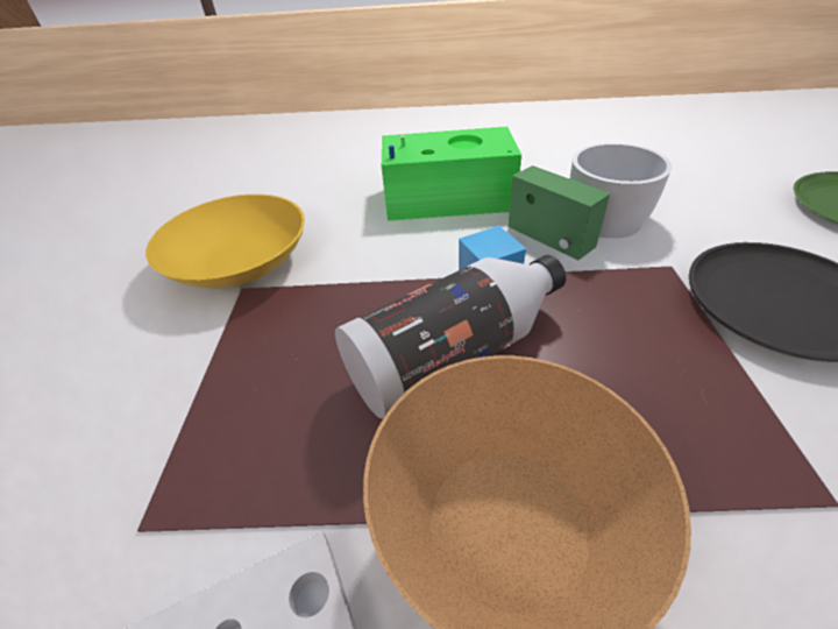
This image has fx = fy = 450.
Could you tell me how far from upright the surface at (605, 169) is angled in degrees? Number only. 5
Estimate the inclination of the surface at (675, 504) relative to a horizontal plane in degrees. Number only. 80
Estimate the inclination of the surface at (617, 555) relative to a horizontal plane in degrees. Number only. 58
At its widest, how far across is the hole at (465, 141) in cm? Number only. 4
